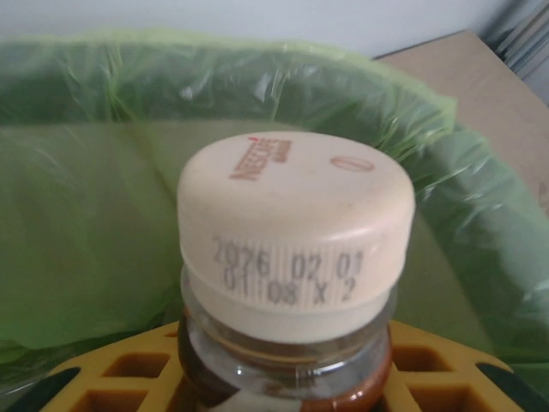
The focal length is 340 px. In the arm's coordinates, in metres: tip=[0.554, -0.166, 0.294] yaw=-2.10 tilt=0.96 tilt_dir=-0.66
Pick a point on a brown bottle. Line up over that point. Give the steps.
Brown bottle: at (292, 257)
Spot straight below the gripper: (273, 325)
Error right in the picture ≈ -0.008 m (measured parallel to the ground, though from here the point appears right of the landing spot)
Error up in the picture ≈ 0.001 m
Picture right, in the arm's axes = (cos(yaw), sin(yaw)) = (cos(-2.10), sin(-2.10)) = (-0.505, -0.863)
Picture up, in the arm's axes = (-sin(yaw), cos(yaw)) = (0.863, -0.505)
Move = error right * picture right + error up * picture up = -0.008 * (-0.505, -0.863) + 0.001 * (0.863, -0.505) = (0.005, 0.006) m
Goal = tip + move = (0.554, -0.166) + (0.005, 0.006) = (0.559, -0.160) m
Distance to move = sqrt(0.005^2 + 0.006^2) = 0.008 m
Lined up before the move (within 0.02 m)? 0.008 < 0.02, so yes
